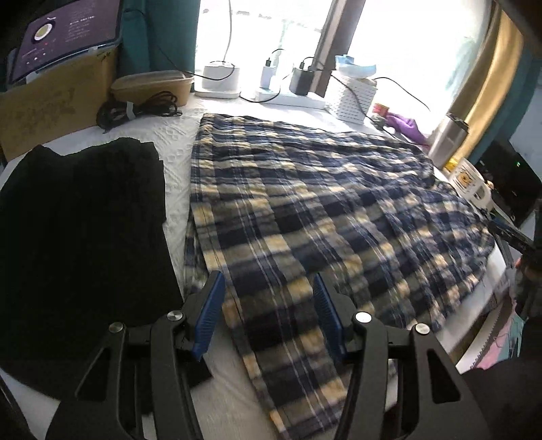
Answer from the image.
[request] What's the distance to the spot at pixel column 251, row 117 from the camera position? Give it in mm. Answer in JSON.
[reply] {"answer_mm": 310}
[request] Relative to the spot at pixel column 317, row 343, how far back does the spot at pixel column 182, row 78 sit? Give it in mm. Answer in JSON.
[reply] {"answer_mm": 168}
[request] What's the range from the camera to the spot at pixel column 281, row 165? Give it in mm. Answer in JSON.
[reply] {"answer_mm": 243}
